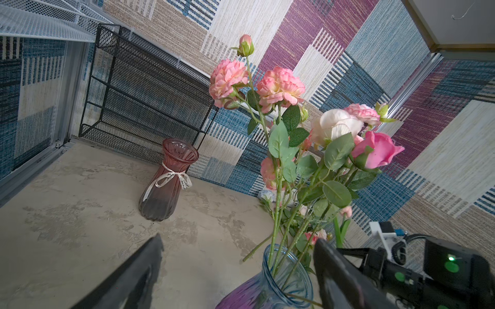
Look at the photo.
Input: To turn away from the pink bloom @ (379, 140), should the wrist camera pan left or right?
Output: Left
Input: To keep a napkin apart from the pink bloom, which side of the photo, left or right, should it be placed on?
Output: Left
